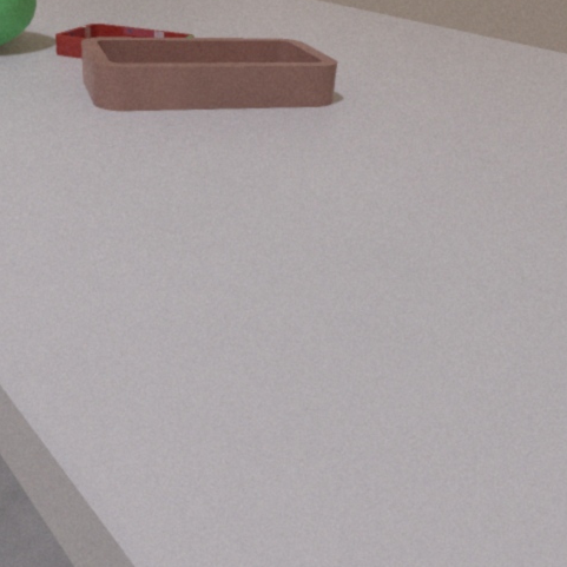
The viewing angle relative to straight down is 62 deg.
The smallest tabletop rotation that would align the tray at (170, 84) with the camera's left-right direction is 20 deg.
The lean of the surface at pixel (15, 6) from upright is 5 deg.
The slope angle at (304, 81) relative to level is 90 deg.
